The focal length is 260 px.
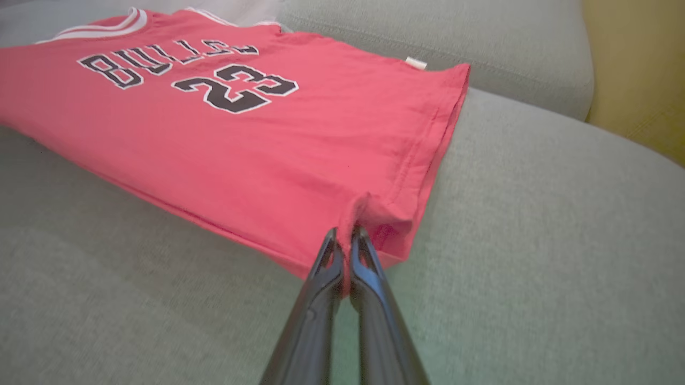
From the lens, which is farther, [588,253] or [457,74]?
[457,74]

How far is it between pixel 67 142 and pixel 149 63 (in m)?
0.125

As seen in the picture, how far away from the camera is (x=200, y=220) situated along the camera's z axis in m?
0.154

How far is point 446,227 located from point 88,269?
0.788 feet

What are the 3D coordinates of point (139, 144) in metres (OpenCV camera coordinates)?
(-0.138, -0.047, 0.176)

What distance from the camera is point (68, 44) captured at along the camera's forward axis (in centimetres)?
25.1

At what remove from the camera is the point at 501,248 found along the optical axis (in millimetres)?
185

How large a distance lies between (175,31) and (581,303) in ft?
1.549

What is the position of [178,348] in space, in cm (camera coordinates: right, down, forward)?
(-9.3, 7.7, 14.7)

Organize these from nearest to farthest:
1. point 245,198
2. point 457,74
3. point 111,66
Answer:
point 245,198, point 111,66, point 457,74

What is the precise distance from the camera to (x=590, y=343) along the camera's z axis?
160 mm

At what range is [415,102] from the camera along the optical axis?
0.251 m

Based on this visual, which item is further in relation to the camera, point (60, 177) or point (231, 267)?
point (60, 177)

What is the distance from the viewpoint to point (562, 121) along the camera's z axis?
28.8 centimetres

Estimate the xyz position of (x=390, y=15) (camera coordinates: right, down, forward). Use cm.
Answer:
(7.5, -31.2, 40.8)

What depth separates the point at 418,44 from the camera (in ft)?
1.301

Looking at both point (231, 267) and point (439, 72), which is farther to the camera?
point (439, 72)

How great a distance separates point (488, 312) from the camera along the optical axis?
0.164 meters

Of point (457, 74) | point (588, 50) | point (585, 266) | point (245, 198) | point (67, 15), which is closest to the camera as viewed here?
point (245, 198)

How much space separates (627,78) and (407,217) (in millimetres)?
472

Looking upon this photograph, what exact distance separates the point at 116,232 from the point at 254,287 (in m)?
0.105

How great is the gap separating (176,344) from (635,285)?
0.310 meters

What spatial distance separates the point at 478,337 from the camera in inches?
6.18
